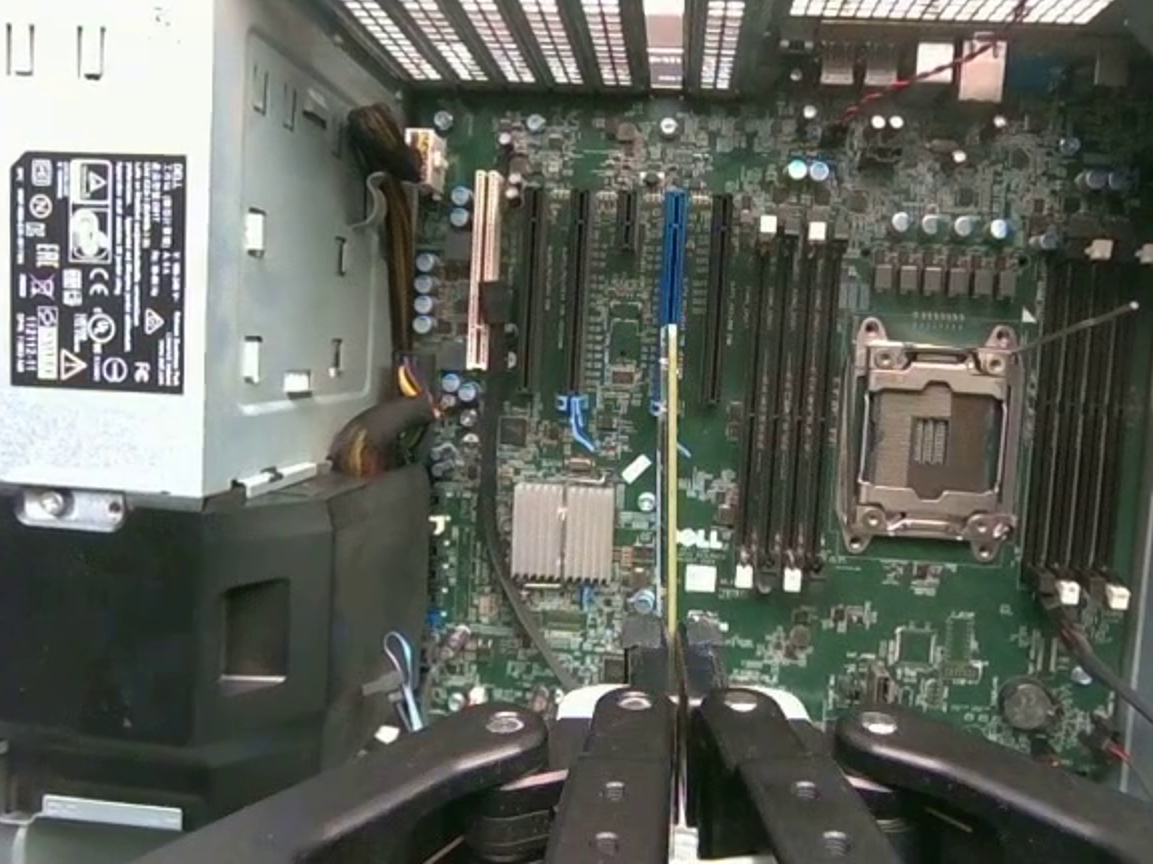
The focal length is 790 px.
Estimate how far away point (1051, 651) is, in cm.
34.4
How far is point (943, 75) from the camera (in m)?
0.31
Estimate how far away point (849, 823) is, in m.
0.08
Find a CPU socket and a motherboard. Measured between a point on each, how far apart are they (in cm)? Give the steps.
CPU socket: pixel (929, 409), depth ≈ 33.9 cm
Motherboard: pixel (825, 385), depth ≈ 34.3 cm
Offset in the image plane ≈ 4.5 cm
Depth offset = 34.3 − 33.9 = 0.4 cm
Distance = √(offset in the image plane² + depth offset²) = √(4.5² + 0.4²) = 4.5 cm
